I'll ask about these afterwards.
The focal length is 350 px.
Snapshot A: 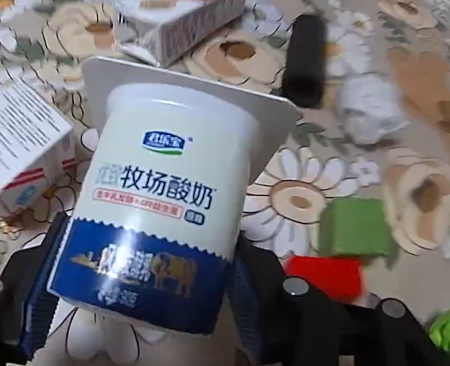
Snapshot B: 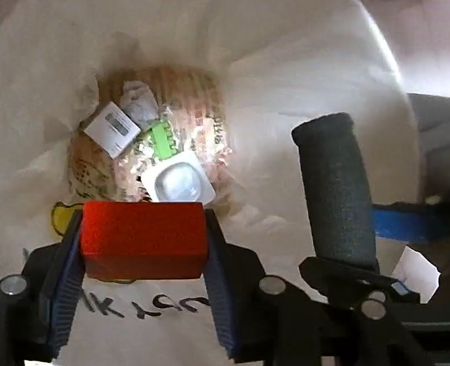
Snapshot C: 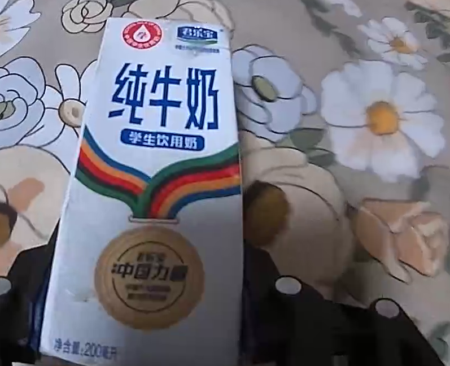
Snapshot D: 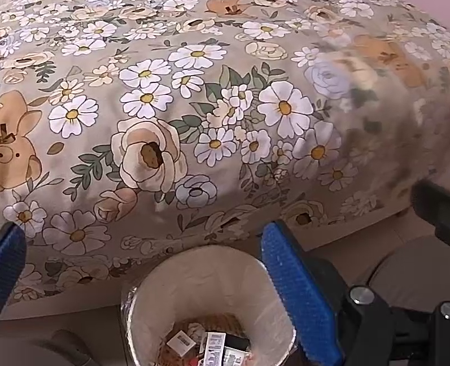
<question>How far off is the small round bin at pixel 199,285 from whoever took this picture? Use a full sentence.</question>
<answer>The z-distance from the camera to the small round bin at pixel 199,285 is 622 mm.</answer>
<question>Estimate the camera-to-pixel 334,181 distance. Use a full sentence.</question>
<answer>Pixel 334,181 is at a depth of 502 mm.</answer>
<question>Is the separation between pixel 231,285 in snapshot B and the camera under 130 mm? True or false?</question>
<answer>true</answer>
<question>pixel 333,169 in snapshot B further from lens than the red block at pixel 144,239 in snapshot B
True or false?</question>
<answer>true</answer>
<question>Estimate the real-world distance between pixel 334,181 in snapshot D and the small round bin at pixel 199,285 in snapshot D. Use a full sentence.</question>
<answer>The 3D distance between pixel 334,181 in snapshot D and the small round bin at pixel 199,285 in snapshot D comes to 304 mm.</answer>
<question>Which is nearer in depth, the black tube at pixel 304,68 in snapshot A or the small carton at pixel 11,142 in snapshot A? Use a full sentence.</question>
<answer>Of the small carton at pixel 11,142 in snapshot A and the black tube at pixel 304,68 in snapshot A, the one nearer the lens is the small carton.</answer>
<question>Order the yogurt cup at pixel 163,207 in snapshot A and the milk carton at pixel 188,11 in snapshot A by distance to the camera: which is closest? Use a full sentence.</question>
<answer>Between the milk carton at pixel 188,11 in snapshot A and the yogurt cup at pixel 163,207 in snapshot A, the nearer to the camera turns out to be the yogurt cup.</answer>
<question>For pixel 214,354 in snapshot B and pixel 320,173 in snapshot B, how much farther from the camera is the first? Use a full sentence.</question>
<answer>Taking pixel 320,173 in snapshot B as the reference, pixel 214,354 in snapshot B is farther away by 45 mm.</answer>
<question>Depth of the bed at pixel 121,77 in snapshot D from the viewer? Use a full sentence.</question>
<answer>The estimated depth of the bed at pixel 121,77 in snapshot D from the camera is 436 mm.</answer>
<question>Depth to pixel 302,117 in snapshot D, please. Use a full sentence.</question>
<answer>From the lens, pixel 302,117 in snapshot D is about 429 mm away.</answer>
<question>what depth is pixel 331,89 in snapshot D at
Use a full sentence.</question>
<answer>The distance between the lens and pixel 331,89 in snapshot D is 442 mm.</answer>
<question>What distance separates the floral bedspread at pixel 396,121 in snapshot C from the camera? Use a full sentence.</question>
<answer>The camera sees the floral bedspread at pixel 396,121 in snapshot C at a depth of 169 mm.</answer>
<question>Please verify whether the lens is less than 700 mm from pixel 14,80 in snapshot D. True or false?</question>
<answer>true</answer>
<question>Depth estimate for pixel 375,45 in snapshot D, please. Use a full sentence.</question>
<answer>The z-distance from the camera to pixel 375,45 in snapshot D is 546 mm.</answer>
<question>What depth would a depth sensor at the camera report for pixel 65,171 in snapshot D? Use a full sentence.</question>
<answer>Measured from the camera, pixel 65,171 in snapshot D is 354 mm away.</answer>
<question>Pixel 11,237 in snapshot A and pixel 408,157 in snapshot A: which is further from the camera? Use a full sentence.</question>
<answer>For pixel 11,237 in snapshot A versus pixel 408,157 in snapshot A, the deeper object is pixel 408,157 in snapshot A.</answer>
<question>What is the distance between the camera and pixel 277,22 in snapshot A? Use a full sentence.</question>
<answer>In camera coordinates, pixel 277,22 in snapshot A has a depth of 284 mm.</answer>
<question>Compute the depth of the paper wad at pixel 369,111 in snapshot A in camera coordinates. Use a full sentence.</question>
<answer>The z-distance from the camera to the paper wad at pixel 369,111 in snapshot A is 201 mm.</answer>
